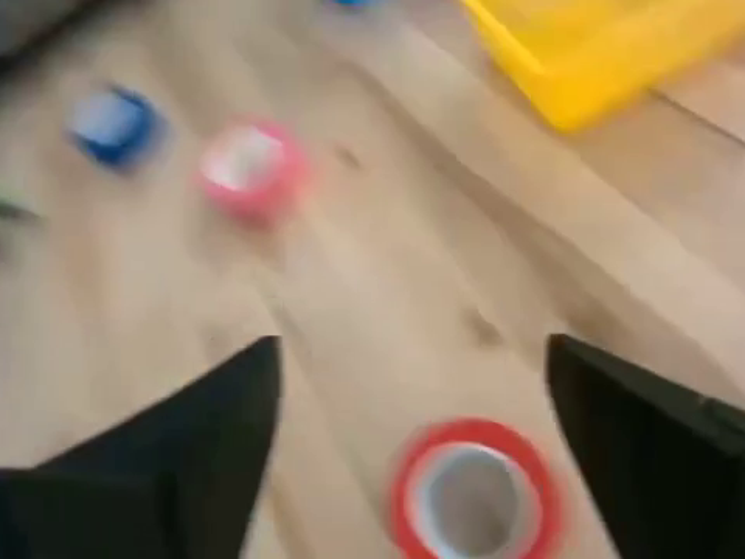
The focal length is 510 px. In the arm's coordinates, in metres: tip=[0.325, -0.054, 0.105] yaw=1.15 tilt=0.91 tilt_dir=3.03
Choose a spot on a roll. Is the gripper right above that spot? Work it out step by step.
Roll: pixel (475, 497)
Spot straight below the gripper: (507, 449)
Offset right in the image: about -0.015 m
Offset up in the image: about -0.019 m
Image right, in the arm's axes = (cos(yaw), sin(yaw)) = (cos(1.15), sin(1.15)) = (0.408, 0.913)
Image up, in the arm's axes = (-sin(yaw), cos(yaw)) = (-0.913, 0.408)
Move = offset right * image right + offset up * image up = -0.015 * (0.408, 0.913) + (-0.019) * (-0.913, 0.408) = (0.011, -0.021) m
Target = tip + move = (0.325, -0.054) + (0.011, -0.021) = (0.336, -0.075) m
Length of the move = sqrt(0.011^2 + (-0.021)^2) = 0.024 m
Lined up (within 0.02 m)? 0.024 >= 0.02, so no
